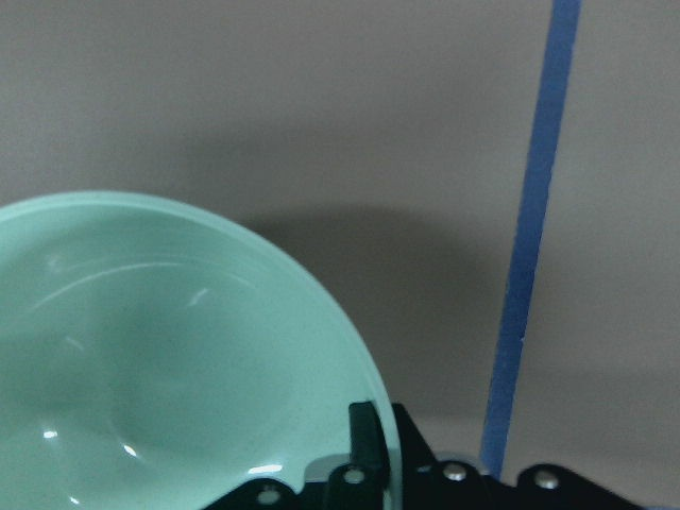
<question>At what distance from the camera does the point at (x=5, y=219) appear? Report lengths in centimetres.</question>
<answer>14.3 cm.</answer>
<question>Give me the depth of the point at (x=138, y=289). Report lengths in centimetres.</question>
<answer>18.4 cm.</answer>
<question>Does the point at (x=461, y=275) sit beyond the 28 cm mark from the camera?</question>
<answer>No.</answer>
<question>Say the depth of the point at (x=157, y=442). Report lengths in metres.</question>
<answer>0.195 m.</answer>
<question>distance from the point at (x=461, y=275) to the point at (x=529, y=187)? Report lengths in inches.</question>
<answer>1.6 in.</answer>
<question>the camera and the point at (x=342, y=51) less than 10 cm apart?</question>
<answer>No.</answer>
